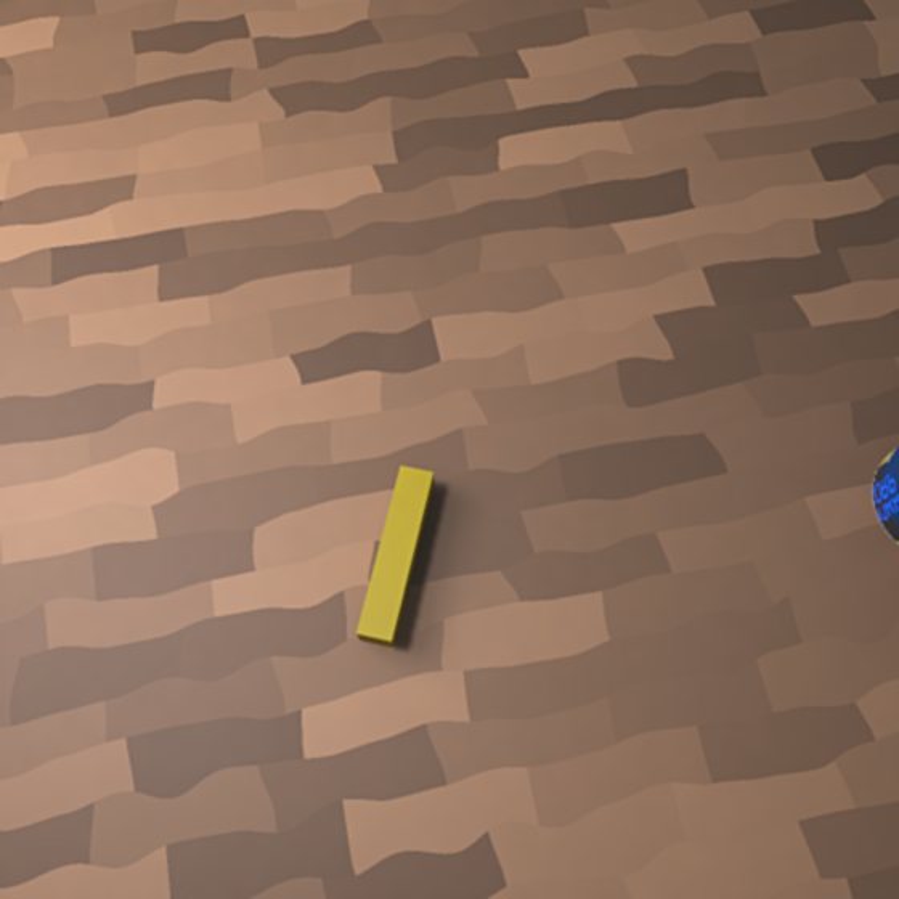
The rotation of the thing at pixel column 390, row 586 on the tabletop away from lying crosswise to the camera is 77°.
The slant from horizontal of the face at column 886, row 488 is 90°.
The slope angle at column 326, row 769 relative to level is 0°.
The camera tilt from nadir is 23°.
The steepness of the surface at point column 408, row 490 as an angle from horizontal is 0°.
